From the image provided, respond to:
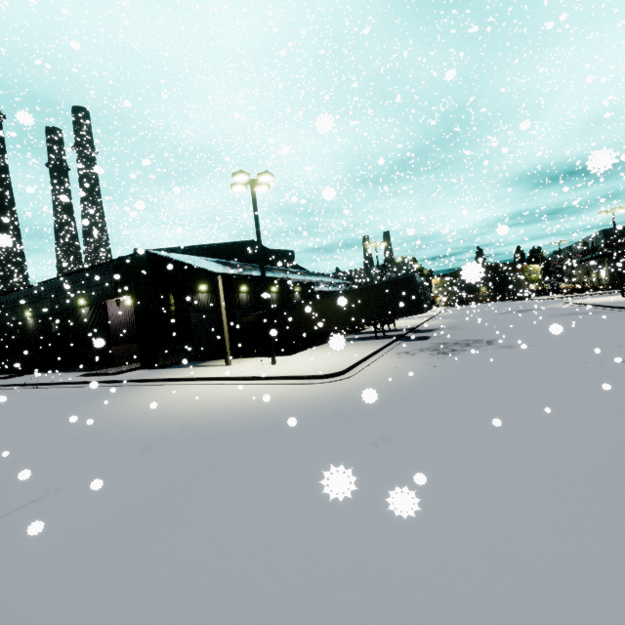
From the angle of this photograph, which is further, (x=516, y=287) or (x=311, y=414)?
(x=516, y=287)

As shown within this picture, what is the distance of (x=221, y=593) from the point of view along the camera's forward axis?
10.5 feet

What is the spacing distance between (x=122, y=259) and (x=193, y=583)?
904 inches

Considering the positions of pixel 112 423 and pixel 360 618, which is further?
pixel 112 423

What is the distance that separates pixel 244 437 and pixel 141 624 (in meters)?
4.43

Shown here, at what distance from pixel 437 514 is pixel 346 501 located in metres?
1.24

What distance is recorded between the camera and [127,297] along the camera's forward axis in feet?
72.2

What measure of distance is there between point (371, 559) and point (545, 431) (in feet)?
14.9

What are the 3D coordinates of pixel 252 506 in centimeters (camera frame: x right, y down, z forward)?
(-89, 288, 465)

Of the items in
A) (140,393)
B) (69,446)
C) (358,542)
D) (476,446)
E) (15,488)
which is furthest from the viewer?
(140,393)

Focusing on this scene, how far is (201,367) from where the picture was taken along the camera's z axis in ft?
61.5

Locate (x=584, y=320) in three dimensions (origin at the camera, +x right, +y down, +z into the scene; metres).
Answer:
(18.39, 0.56, 21.12)

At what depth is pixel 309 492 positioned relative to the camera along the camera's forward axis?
4.83m

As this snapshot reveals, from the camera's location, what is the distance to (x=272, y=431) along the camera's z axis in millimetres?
7629

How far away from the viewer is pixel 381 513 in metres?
4.15

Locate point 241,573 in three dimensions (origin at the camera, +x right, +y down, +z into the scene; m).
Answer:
(-0.78, 2.87, 3.43)

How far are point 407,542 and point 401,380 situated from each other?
776 cm

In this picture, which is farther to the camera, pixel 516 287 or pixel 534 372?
pixel 516 287

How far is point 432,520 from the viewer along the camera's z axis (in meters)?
3.88

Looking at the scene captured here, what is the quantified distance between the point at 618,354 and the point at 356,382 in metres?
9.18

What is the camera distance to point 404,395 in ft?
30.5

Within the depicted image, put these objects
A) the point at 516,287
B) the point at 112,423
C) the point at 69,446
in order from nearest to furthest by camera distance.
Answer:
1. the point at 69,446
2. the point at 112,423
3. the point at 516,287

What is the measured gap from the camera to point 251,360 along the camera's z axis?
1912 centimetres
